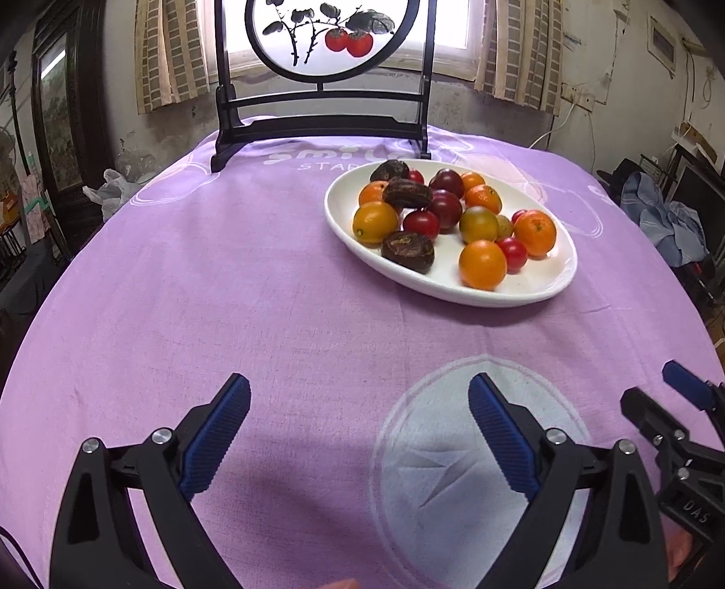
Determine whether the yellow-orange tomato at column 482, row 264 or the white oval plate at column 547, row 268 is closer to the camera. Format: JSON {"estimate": "yellow-orange tomato"}
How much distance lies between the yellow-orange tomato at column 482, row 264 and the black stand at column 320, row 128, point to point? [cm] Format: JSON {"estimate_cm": 38.7}
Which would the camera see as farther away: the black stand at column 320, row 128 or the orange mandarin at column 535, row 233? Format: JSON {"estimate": "black stand"}
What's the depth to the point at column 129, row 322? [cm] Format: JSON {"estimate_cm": 18.5}
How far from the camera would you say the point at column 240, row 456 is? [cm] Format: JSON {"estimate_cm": 13.2}
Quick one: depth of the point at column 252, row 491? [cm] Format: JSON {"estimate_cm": 11.9}
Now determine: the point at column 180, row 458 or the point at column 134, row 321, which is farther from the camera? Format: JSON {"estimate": "point at column 134, row 321"}
